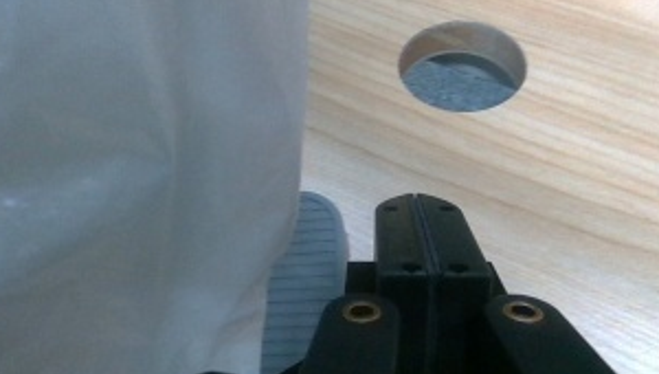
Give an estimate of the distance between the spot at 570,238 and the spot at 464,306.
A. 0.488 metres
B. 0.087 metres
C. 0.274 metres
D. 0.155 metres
B. 0.087 metres
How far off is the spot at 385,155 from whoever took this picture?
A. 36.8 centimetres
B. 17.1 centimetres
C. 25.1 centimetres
B. 17.1 centimetres
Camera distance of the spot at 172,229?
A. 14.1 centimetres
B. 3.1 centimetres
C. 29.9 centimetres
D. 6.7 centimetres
A. 14.1 centimetres
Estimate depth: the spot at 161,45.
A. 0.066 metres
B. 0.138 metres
B. 0.138 metres
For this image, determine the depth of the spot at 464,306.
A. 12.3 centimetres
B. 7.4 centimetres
B. 7.4 centimetres
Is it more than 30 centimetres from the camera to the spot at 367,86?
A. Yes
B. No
B. No
